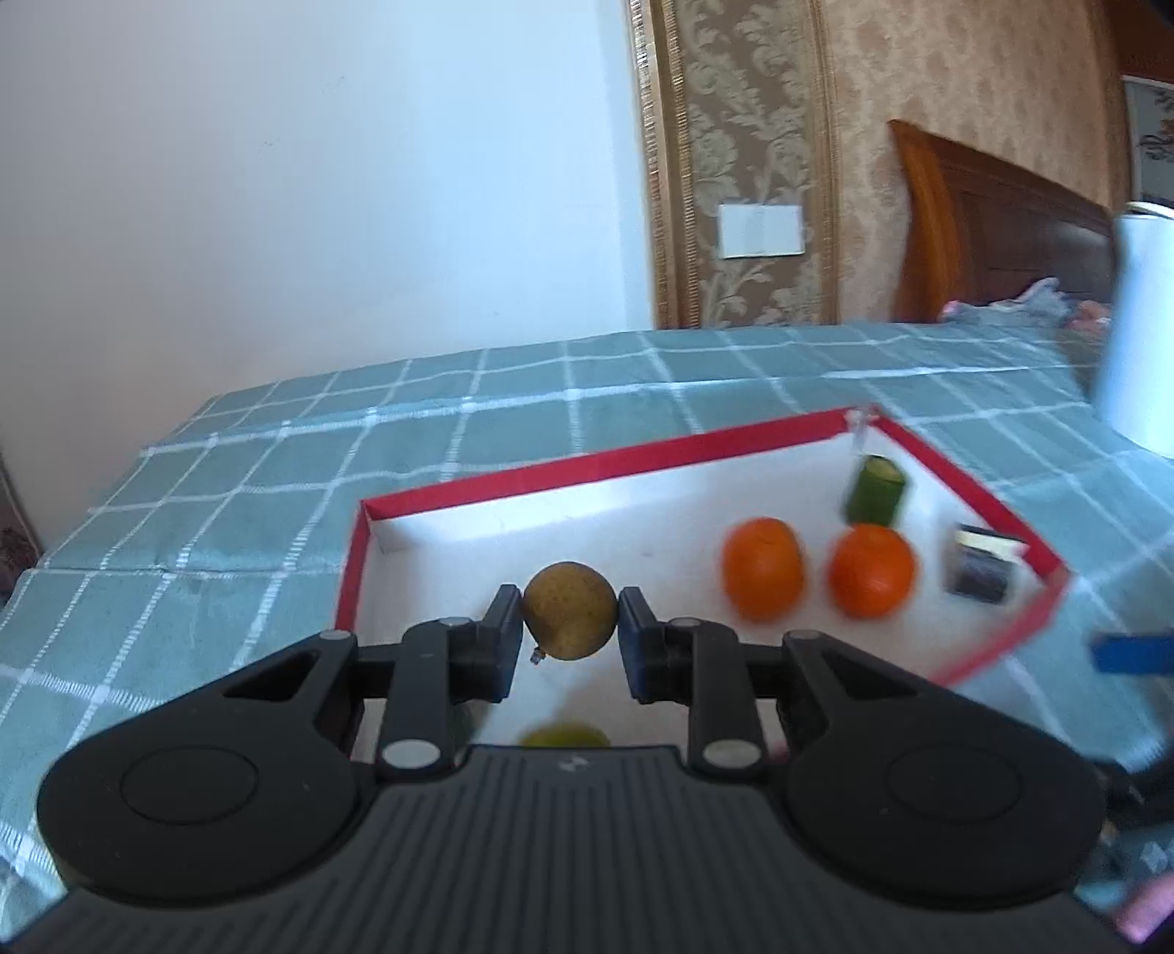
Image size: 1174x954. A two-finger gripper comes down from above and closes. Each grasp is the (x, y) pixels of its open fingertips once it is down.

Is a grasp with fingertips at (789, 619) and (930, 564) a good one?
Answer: No

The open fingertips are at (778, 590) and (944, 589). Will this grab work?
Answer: No

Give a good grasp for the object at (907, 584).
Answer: [[791, 552], [946, 631]]

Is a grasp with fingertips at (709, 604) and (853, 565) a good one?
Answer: No

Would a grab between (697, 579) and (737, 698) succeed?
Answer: No

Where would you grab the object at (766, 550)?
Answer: [[704, 578], [818, 601]]

